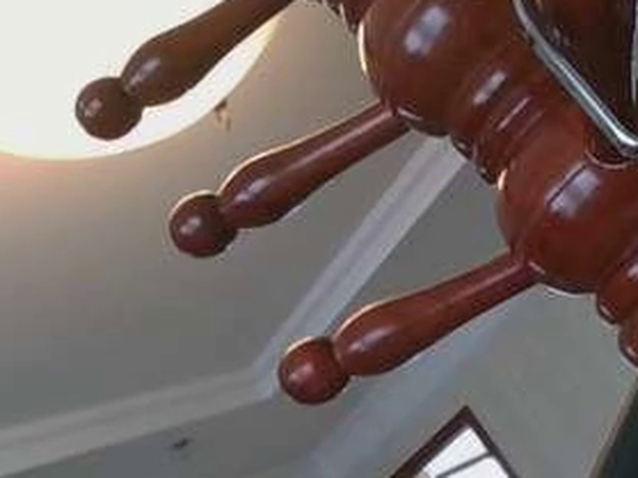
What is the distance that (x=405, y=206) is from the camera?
3133mm

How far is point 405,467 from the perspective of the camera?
14.603 feet

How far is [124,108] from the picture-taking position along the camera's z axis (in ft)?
1.446

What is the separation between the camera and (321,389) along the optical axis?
1.228 ft

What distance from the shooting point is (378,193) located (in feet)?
10.257

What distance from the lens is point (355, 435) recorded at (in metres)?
4.684

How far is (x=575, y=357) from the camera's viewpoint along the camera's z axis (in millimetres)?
3774

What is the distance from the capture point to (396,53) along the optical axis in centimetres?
36.0

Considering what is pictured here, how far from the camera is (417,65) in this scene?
1.167ft
